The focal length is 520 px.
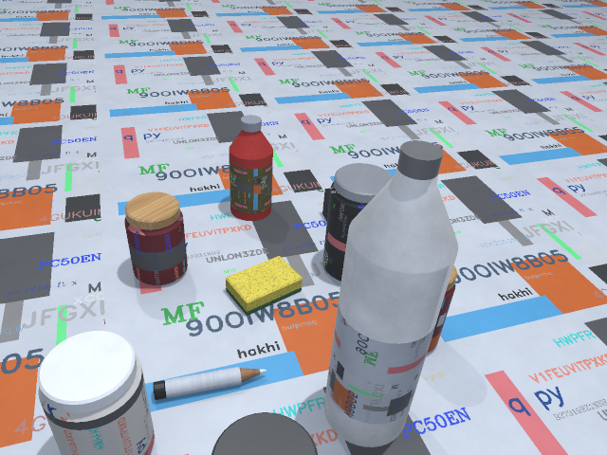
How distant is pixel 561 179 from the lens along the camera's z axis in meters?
0.983

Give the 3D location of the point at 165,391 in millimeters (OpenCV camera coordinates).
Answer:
(-144, 171, 541)

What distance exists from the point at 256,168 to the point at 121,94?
580 mm

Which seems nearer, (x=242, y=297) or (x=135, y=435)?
(x=135, y=435)

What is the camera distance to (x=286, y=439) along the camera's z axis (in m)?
0.382

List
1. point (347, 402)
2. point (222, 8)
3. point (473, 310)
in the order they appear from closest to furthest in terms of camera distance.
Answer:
1. point (347, 402)
2. point (473, 310)
3. point (222, 8)

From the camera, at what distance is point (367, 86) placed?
1.306 metres

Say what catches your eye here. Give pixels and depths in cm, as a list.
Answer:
- jar (156, 238): 63.5 cm
- bottle (250, 172): 76.3 cm
- sponge (263, 284): 66.5 cm

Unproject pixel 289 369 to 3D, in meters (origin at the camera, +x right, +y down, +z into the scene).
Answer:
(-0.016, 0.162, 0.591)

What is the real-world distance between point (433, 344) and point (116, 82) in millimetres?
983

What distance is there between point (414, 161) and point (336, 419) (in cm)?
29.0

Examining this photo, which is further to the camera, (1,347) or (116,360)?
(1,347)

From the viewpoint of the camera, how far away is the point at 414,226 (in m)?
0.377

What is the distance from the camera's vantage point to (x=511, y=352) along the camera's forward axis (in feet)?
2.073

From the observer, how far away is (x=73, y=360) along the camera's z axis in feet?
1.414

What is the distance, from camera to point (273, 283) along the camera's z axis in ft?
2.191

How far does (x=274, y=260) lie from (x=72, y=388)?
1.112ft

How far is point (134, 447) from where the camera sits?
462 mm
